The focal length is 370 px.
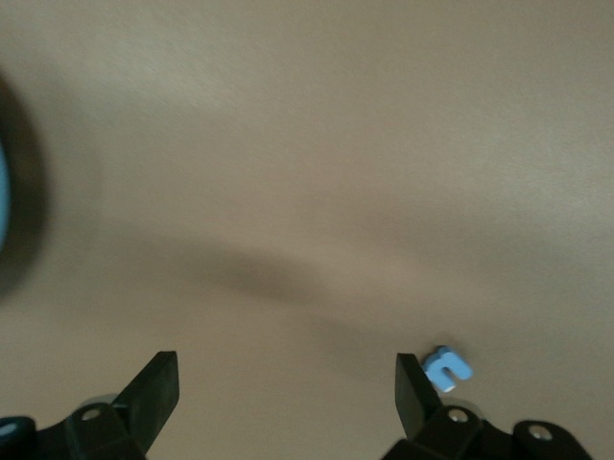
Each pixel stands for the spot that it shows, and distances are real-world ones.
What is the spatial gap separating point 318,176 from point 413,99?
6.8cm

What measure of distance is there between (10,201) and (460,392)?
1.032 ft

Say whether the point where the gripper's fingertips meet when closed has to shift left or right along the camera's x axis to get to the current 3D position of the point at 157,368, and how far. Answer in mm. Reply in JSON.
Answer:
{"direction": "left", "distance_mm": 45}

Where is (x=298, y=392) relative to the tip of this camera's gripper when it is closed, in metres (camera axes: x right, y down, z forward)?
(0.003, 0.046, 0.088)

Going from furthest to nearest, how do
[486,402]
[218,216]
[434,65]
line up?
[486,402] > [218,216] > [434,65]

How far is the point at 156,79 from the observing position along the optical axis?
21.1cm

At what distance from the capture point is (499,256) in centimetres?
22.5

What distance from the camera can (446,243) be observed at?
0.22 meters

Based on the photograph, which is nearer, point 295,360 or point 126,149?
point 126,149

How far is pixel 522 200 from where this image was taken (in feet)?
0.71

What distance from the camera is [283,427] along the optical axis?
0.850 feet

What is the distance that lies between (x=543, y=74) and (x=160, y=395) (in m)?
0.24

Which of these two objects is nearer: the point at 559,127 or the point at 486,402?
the point at 559,127

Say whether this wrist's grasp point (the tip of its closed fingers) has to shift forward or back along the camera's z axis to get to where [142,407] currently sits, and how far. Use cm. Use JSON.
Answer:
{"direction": "back", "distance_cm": 4.5}

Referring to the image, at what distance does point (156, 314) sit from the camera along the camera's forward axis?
244mm

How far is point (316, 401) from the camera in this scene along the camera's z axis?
253 mm

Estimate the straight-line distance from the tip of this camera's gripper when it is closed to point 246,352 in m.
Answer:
0.09

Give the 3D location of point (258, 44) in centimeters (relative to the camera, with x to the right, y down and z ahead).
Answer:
(-2.8, -10.5, 20.4)

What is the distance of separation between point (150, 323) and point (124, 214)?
0.07 meters

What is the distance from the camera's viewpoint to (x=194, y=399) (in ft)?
0.85

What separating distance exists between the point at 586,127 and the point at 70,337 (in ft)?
1.14

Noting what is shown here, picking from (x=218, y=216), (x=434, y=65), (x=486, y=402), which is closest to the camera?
(x=434, y=65)

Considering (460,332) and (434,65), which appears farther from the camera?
(460,332)

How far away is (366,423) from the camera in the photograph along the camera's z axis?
10.05 inches

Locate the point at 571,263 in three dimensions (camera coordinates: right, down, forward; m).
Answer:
(0.158, 0.018, 0.223)

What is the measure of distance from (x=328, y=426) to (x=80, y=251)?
203mm

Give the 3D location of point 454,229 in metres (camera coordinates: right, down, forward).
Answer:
(0.086, -0.003, 0.222)
